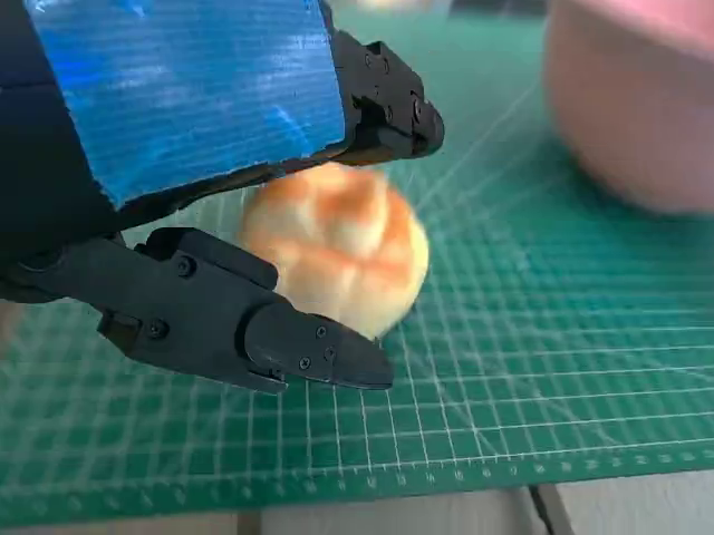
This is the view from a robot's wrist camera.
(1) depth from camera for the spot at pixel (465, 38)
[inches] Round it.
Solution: 16
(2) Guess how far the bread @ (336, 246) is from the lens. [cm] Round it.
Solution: 13
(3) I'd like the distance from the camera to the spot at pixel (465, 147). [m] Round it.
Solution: 0.27
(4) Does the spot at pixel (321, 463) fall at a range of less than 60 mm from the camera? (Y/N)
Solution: N.
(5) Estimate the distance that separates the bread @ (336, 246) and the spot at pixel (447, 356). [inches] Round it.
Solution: 3
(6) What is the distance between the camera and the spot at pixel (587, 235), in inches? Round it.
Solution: 9
